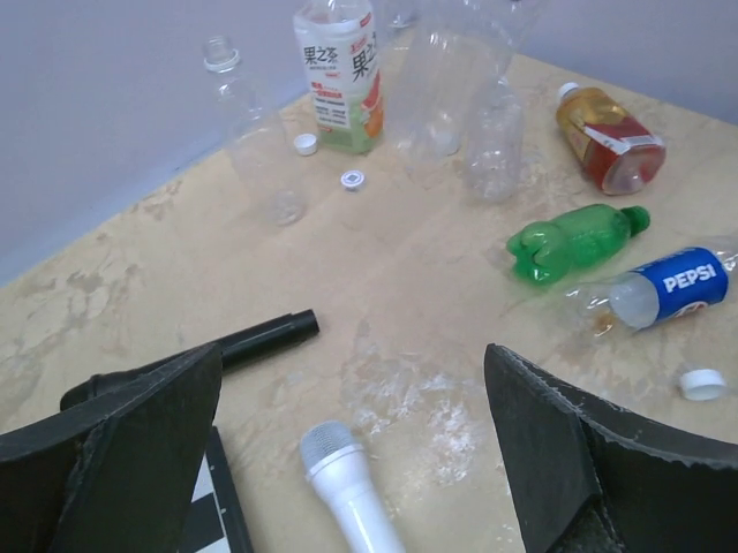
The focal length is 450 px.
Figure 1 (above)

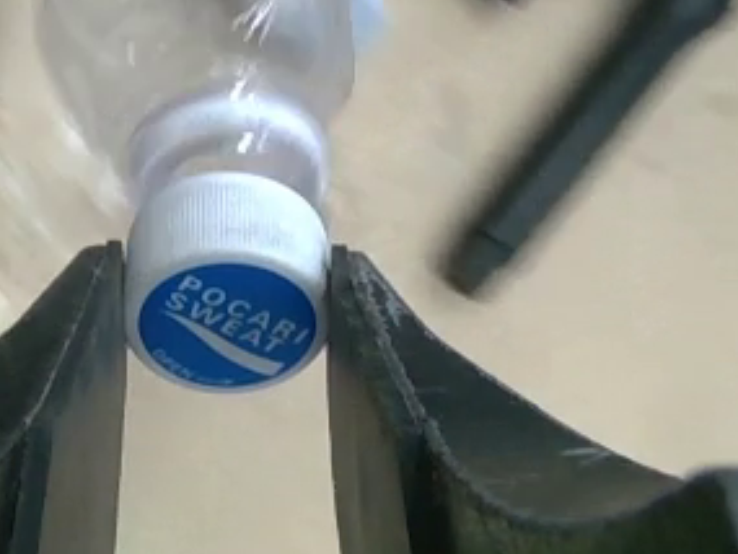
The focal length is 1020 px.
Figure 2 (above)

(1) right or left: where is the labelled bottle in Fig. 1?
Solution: Right
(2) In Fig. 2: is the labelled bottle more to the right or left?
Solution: Left
